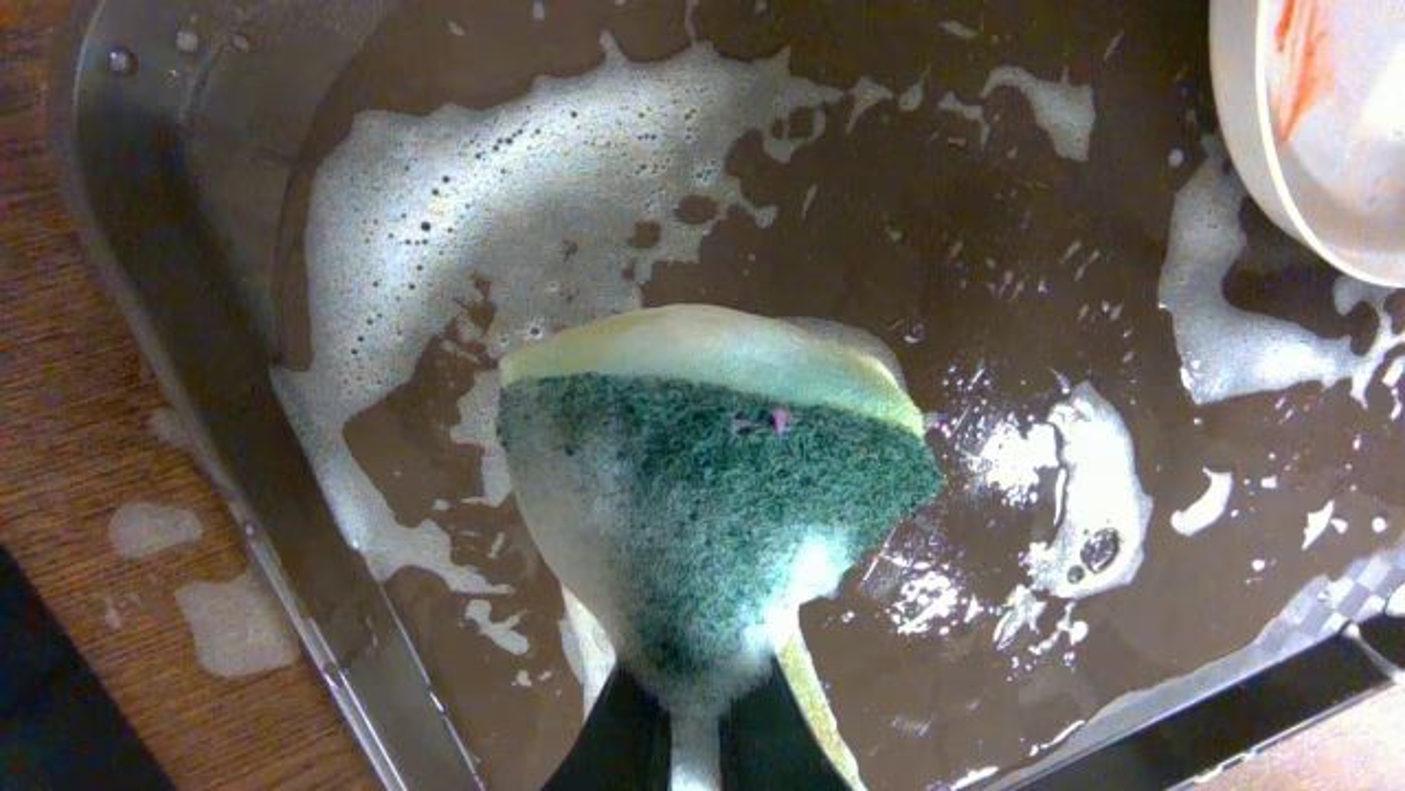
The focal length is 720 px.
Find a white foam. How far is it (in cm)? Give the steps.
Position in the image: (1201, 515)
Edge pixels: (1183, 535), (1225, 473)
Span in pixels = √((1225 − 1183)² + (535 − 473)²) = 75 px
Real span ≈ 2.4 cm
Distance from the camera = focal length × real span ÷ span in pixels = 720 × 2.4 ÷ 75 = 23.0 cm
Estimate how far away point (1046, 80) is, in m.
0.17
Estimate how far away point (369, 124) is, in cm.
13.9
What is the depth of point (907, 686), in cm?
21.6
